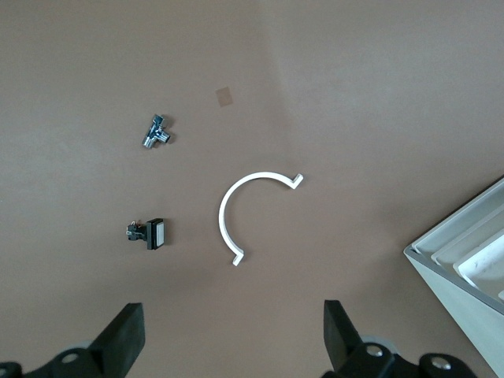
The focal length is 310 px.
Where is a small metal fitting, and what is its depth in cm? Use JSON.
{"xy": [156, 134], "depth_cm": 51.8}
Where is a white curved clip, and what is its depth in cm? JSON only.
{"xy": [293, 184], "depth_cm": 52.8}
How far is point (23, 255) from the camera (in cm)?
55.4
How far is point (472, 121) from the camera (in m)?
0.539
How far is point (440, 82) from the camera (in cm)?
53.1
